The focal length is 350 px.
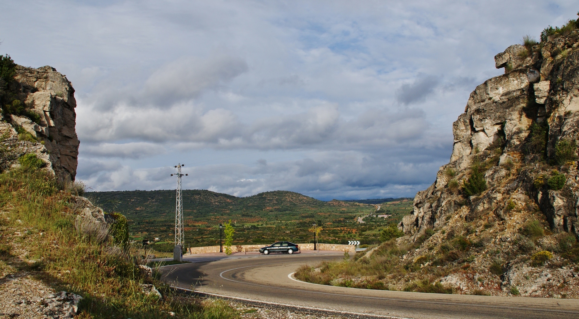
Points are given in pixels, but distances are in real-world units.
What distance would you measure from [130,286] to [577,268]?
1294cm

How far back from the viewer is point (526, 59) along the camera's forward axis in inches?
902

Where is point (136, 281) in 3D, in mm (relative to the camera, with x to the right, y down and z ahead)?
(-3659, 2923, 8383)

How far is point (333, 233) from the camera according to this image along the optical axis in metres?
70.6

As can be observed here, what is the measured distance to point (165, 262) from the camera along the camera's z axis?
28656 millimetres

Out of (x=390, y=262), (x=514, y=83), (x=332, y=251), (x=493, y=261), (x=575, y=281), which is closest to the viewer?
(x=575, y=281)

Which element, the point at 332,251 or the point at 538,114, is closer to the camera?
the point at 538,114

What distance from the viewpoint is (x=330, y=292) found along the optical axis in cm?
1380

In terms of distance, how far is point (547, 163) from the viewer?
16016mm

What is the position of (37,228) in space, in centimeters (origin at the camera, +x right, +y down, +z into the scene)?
(-642, 175, 891)

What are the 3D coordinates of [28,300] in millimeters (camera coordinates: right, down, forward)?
(-4502, 2433, 6031)

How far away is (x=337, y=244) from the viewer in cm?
4462

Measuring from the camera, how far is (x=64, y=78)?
1997cm

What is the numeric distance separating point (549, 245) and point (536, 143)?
7141 mm

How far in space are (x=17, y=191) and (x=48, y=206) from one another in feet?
3.77

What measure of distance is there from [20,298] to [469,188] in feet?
64.6

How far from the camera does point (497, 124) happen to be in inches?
887

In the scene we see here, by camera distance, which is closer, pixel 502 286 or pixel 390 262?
pixel 502 286

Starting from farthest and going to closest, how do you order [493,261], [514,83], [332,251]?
1. [332,251]
2. [514,83]
3. [493,261]

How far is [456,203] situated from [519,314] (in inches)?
474

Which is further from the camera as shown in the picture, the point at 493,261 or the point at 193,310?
the point at 493,261

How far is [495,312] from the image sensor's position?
28.4 feet

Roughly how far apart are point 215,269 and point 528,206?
19.6m
